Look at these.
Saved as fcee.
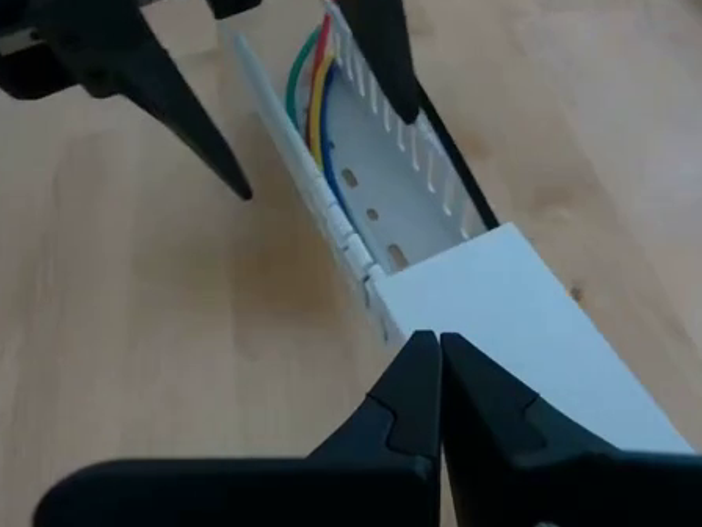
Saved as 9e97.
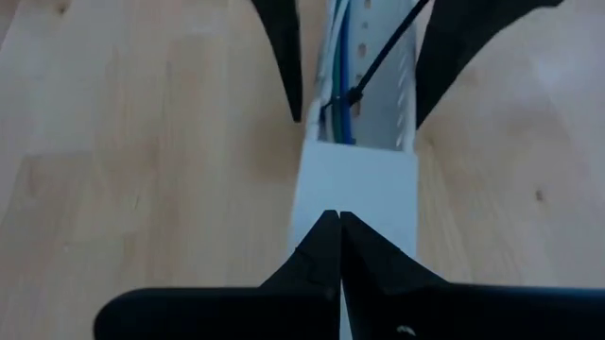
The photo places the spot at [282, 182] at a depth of 19.0 cm.
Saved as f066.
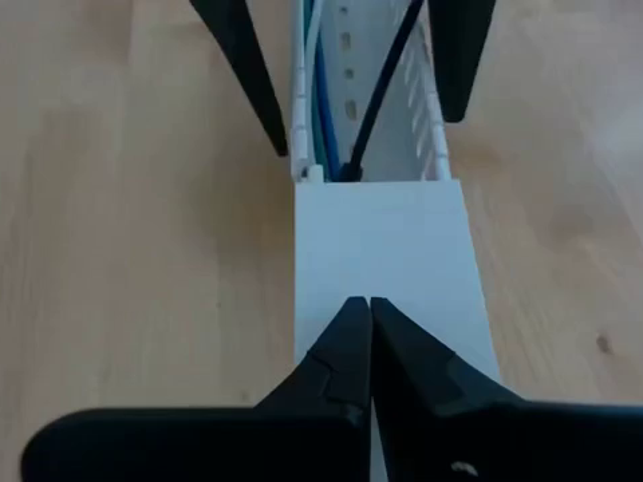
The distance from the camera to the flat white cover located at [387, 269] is 12.5 cm.
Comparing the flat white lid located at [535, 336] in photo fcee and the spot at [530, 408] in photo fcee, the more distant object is the flat white lid located at [535, 336] in photo fcee.
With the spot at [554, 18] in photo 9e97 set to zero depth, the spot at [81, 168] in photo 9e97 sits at -5.5 cm.
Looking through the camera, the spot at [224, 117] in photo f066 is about 21.4 cm away.
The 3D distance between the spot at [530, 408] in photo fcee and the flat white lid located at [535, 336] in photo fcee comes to 7.7 cm.
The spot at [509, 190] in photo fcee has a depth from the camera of 23.5 cm.
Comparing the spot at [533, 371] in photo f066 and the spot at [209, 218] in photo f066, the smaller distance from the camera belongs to the spot at [533, 371] in photo f066.
